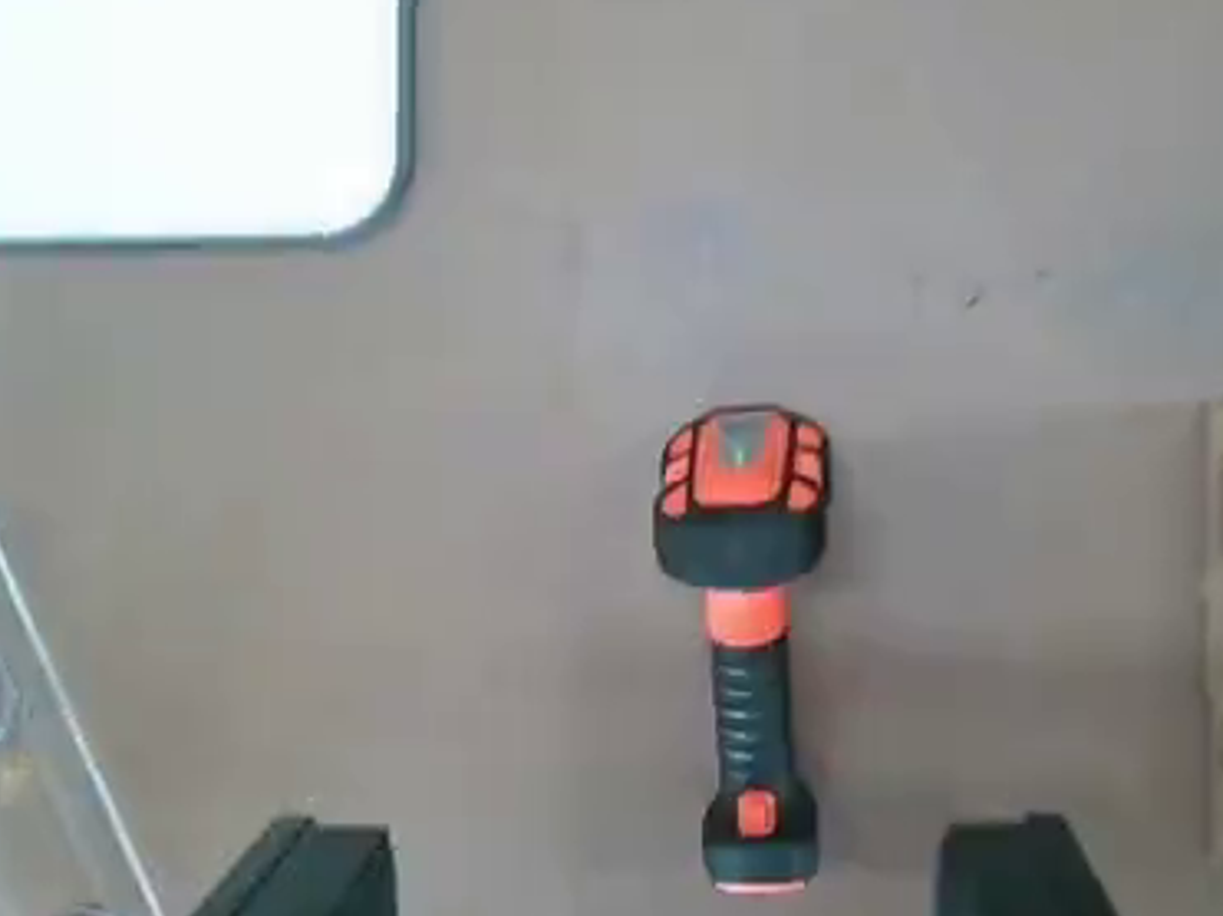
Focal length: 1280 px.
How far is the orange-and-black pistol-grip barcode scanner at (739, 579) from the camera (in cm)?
53.7
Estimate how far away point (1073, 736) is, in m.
0.574
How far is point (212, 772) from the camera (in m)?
0.606
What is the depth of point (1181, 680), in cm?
57.0
